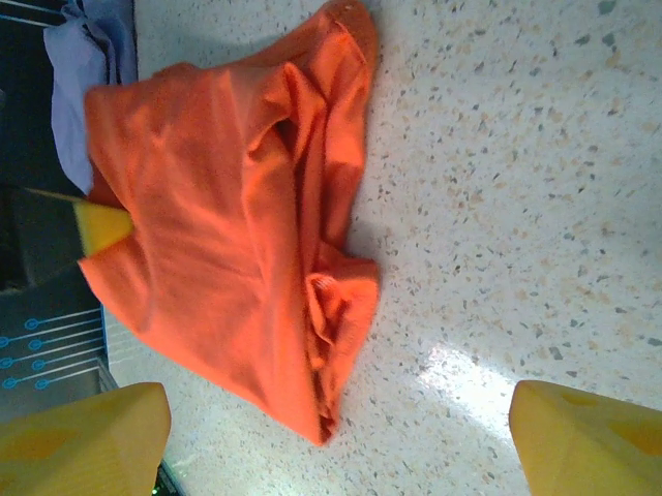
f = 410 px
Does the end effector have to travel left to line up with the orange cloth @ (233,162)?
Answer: Yes
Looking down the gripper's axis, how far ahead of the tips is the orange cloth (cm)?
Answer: 15.5 cm.
